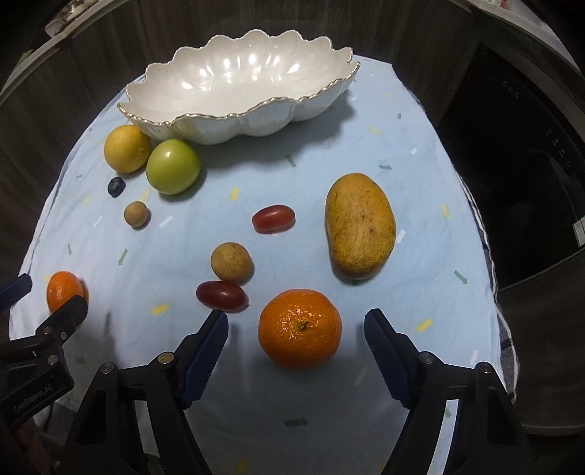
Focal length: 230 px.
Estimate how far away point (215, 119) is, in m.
0.136
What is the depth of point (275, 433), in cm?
11.0
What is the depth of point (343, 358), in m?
0.132
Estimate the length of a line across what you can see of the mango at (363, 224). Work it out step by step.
Actual size ≈ 4.8 cm
Endpoints: (325, 231), (395, 220)
Size in the image = √((395 - 325)² + (231 - 220)²) = 71 px
